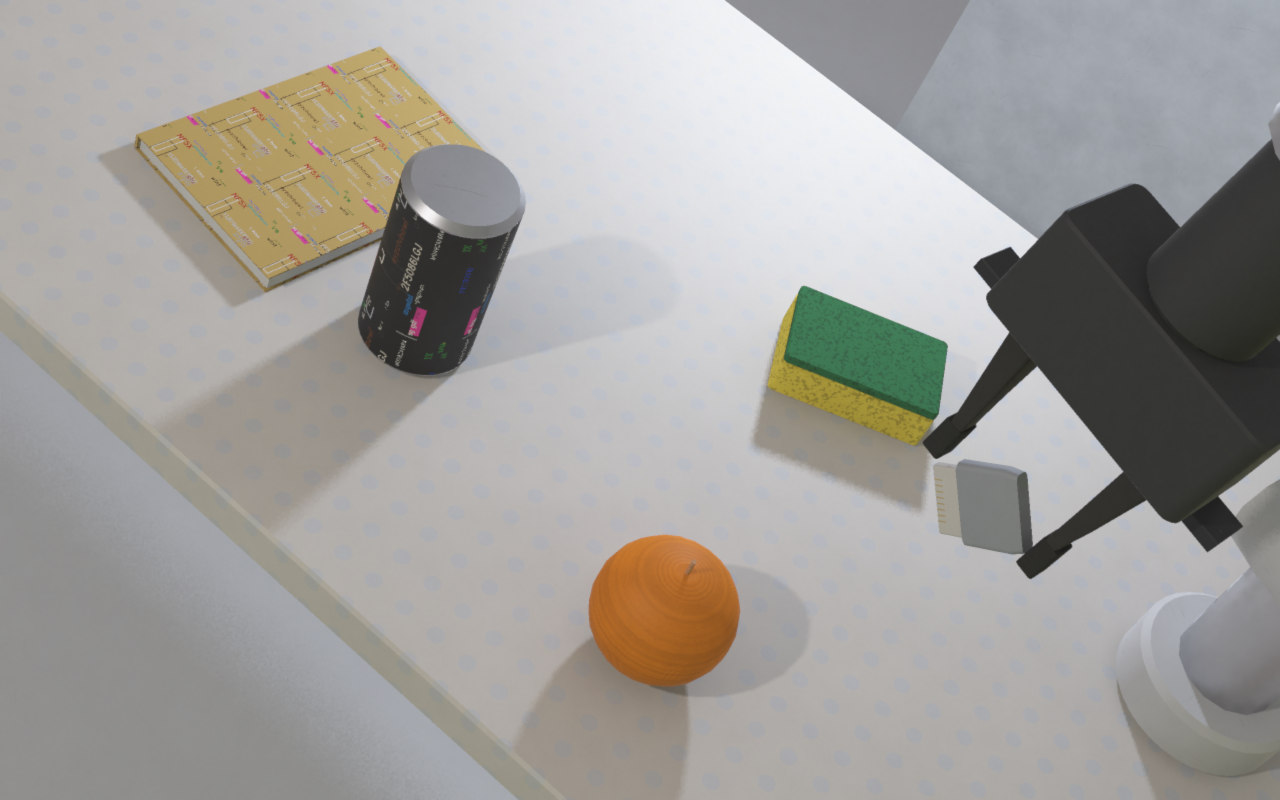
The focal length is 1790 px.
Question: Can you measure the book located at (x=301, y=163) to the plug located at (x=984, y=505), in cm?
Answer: roughly 52.0 centimetres

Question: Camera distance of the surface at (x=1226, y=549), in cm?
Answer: roughly 111.1 centimetres

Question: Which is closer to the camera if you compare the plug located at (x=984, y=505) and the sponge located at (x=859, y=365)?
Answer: the plug

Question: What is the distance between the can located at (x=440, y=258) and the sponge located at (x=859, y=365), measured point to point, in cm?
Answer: roughly 27.9 centimetres

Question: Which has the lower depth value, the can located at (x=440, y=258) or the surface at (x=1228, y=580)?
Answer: the can located at (x=440, y=258)

